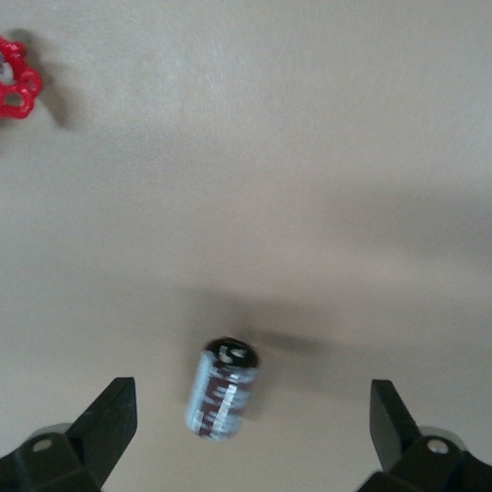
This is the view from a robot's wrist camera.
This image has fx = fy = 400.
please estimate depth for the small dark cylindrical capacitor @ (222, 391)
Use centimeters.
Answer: Roughly 20.2 cm.
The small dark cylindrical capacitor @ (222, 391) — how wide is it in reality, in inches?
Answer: Best guess: 1.2 in.
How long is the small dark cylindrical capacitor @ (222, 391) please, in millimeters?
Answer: 54 mm end to end.
